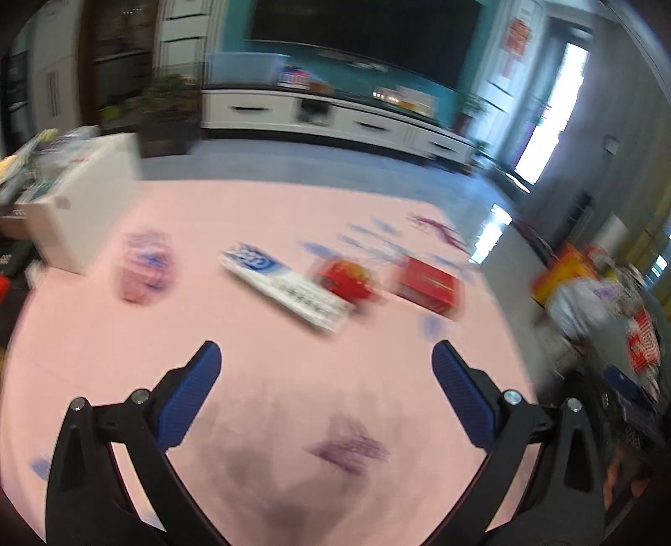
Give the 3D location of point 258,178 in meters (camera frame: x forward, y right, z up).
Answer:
(1.249, -0.346, 0.479)

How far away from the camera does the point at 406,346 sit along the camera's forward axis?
0.27 meters

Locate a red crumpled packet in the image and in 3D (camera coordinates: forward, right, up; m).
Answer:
(346,277), at (0.258, 0.021, -0.007)

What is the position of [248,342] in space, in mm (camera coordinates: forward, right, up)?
(235, -74, -70)

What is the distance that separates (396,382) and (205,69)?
2000 mm

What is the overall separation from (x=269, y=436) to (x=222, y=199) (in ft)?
1.11

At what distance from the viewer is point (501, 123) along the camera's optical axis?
6.026 feet

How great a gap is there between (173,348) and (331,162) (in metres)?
1.54

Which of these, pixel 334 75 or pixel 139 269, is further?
pixel 334 75

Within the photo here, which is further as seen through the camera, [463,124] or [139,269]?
[463,124]

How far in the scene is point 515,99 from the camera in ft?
5.29

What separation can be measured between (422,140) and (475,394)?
6.813ft

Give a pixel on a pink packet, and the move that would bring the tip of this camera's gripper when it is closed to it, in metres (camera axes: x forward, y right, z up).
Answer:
(145, 271), offset (0.092, -0.189, 0.034)

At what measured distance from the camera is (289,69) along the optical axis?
1.32m

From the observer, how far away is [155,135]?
3.904 feet

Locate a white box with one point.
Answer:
(80, 201)

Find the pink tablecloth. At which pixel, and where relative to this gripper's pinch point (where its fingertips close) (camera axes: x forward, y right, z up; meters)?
[252,378], offset (0.081, -0.066, -0.062)

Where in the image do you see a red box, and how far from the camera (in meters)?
(428, 283), 0.308 meters

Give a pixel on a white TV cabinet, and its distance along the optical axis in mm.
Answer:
(336, 117), 1543 mm

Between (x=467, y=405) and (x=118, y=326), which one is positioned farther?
(x=118, y=326)

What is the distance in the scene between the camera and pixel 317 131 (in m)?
1.60

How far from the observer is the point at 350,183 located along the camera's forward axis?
1.39 meters

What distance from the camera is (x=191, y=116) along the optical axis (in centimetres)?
122.7
